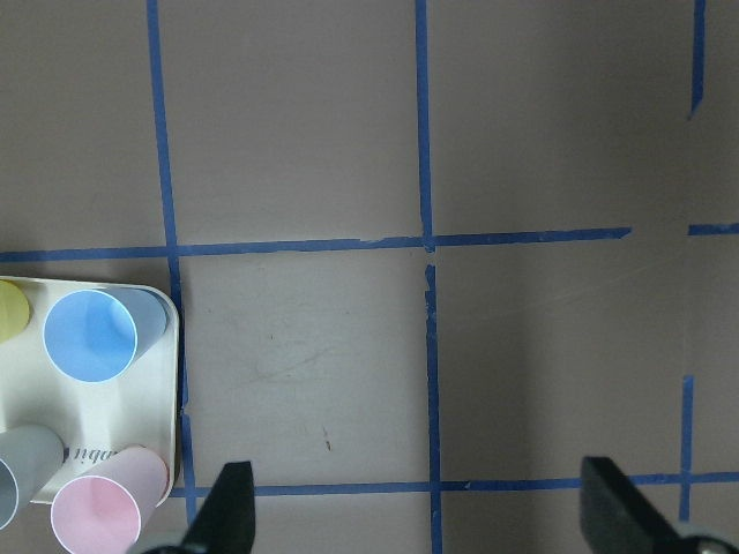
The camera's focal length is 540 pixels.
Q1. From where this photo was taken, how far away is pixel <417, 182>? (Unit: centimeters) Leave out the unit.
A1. 48.8

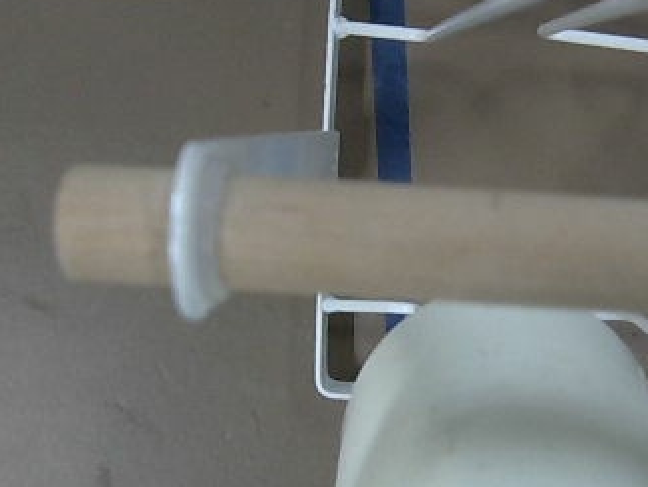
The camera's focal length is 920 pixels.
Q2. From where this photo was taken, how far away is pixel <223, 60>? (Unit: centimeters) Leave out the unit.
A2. 27.6

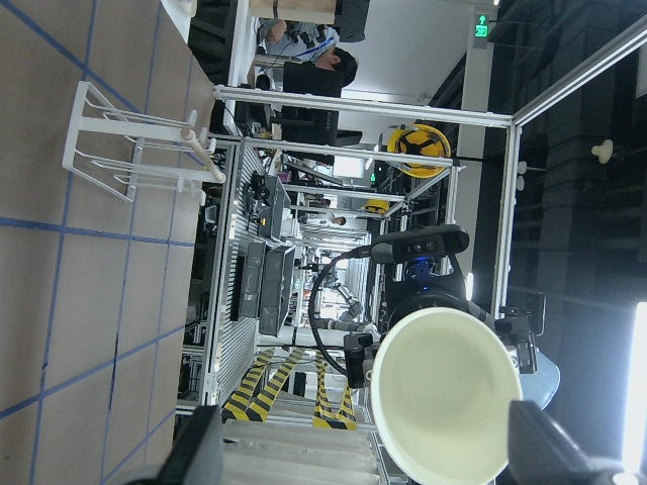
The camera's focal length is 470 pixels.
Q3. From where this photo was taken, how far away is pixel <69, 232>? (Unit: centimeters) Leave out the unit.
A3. 69.9

